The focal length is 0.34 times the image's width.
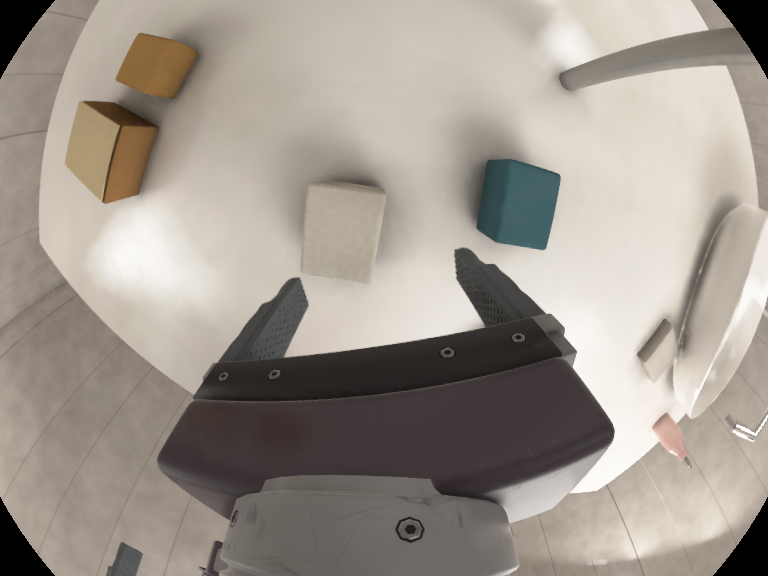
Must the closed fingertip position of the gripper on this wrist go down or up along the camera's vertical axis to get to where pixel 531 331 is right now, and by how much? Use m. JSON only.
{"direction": "down", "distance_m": 0.019}

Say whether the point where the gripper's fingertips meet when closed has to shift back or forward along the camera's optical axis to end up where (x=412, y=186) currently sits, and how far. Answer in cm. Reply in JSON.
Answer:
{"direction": "forward", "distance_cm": 4.0}

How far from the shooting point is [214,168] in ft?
0.690

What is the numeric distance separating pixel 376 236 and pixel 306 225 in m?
0.054

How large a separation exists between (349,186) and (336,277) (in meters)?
0.072

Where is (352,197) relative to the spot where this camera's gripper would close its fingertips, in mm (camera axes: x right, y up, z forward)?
(-19, 59, -3)

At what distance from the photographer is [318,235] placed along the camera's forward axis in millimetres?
194

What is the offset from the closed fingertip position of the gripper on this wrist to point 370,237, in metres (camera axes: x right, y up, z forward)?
(-0.006, 0.031, 0.010)

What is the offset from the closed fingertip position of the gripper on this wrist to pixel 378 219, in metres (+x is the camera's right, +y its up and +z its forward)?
(0.000, 0.044, 0.004)

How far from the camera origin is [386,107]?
7.65 inches

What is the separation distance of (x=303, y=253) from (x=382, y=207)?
7.1 cm

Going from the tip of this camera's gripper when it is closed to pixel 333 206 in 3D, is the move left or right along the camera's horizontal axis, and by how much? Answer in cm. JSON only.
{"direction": "left", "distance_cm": 3.3}

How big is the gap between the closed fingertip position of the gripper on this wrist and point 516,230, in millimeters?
119

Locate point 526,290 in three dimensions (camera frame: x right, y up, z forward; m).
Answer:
(0.163, -0.003, 0.271)

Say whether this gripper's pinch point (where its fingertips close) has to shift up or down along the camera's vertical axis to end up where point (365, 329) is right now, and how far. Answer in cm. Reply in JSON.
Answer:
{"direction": "down", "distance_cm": 5.3}

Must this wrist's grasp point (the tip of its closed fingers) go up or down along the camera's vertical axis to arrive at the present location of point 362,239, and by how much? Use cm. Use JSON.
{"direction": "up", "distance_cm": 3.0}

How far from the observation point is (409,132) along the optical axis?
0.204 m

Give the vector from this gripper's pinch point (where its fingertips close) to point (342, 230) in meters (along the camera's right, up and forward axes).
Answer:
(-0.027, 0.036, 0.007)

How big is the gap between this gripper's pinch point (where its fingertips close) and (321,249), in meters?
0.052

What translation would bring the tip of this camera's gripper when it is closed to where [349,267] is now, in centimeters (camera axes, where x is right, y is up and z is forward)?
(-2.3, 0.9, 2.0)
